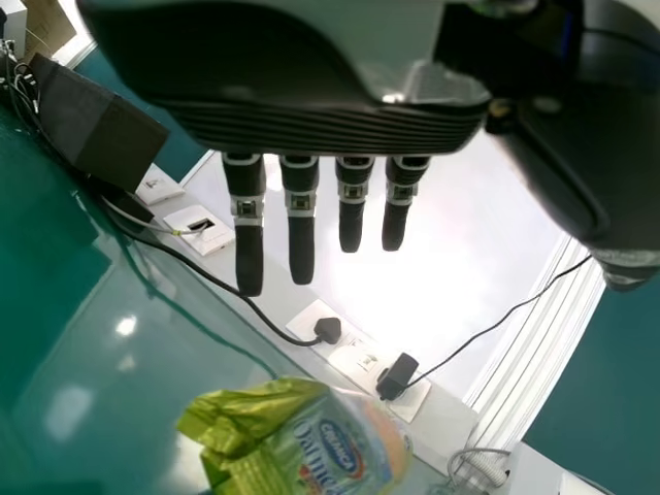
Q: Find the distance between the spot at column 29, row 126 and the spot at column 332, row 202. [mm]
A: about 527 millimeters
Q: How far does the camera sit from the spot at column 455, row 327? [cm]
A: about 61.3 centimeters
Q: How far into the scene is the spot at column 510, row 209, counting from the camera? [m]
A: about 0.674 meters
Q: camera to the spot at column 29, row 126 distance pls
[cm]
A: about 49.6 centimeters
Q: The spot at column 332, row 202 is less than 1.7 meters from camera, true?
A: yep
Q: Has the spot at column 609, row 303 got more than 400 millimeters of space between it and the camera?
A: yep
